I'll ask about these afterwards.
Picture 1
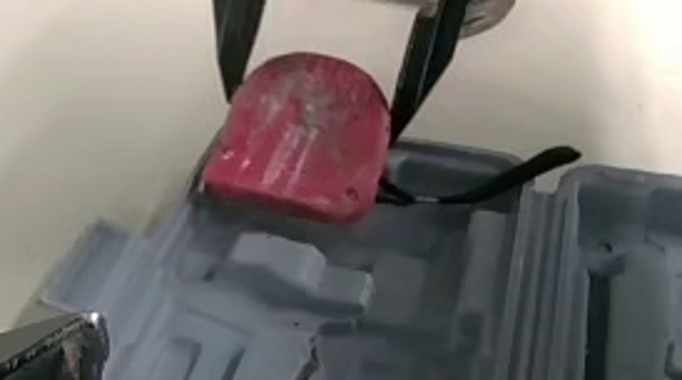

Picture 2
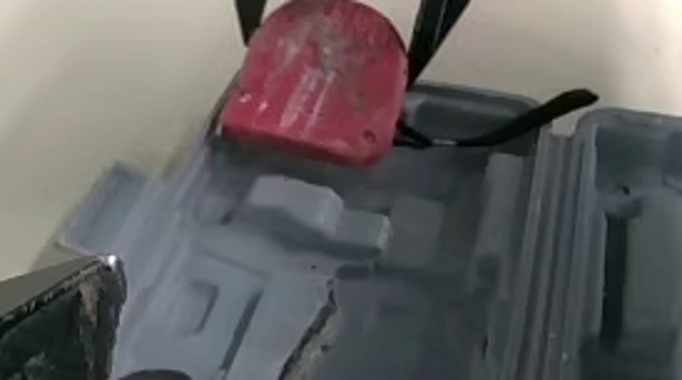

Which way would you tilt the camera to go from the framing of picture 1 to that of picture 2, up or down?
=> down
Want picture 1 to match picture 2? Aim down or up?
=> down
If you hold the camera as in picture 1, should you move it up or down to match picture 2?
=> down
